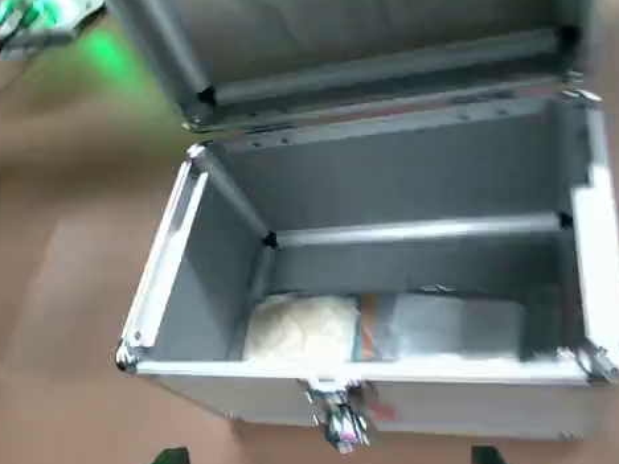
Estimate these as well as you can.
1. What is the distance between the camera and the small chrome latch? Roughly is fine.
0.23 m
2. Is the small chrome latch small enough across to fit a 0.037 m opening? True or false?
true
